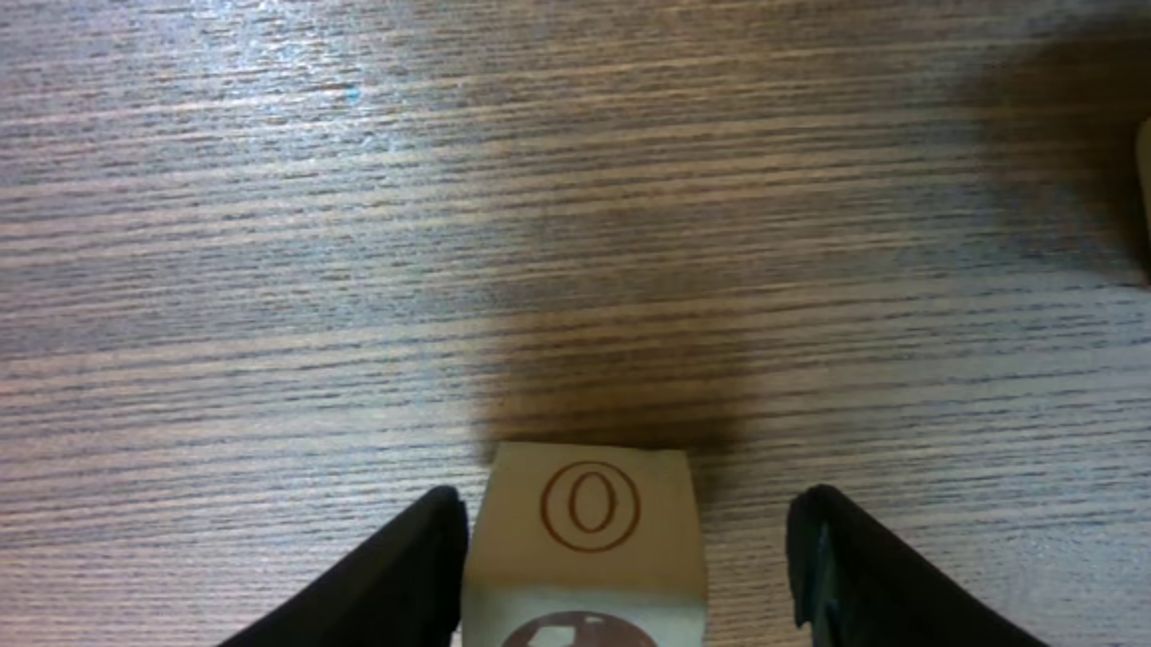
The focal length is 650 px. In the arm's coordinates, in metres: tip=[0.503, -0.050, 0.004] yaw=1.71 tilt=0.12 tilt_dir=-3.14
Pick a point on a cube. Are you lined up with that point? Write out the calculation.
Cube: pixel (586, 578)
Going straight down, the gripper lands at: (634, 518)
Gap right in the picture ~ -0.007 m
Gap up in the picture ~ 0.003 m
Picture right, in the arm's axes = (cos(yaw), sin(yaw)) = (cos(1.71), sin(1.71)) = (-0.139, 0.990)
Picture up, in the arm's axes = (-sin(yaw), cos(yaw)) = (-0.990, -0.139)
Move = gap right * picture right + gap up * picture up = -0.007 * (-0.139, 0.990) + 0.003 * (-0.990, -0.139) = (-0.002, -0.007) m
Target = tip + move = (0.503, -0.050) + (-0.002, -0.007) = (0.501, -0.057) m
Distance to move = sqrt((-0.002)**2 + (-0.007)**2) = 0.007 m
Lined up (within 0.02 m)? 0.007 < 0.02, so yes
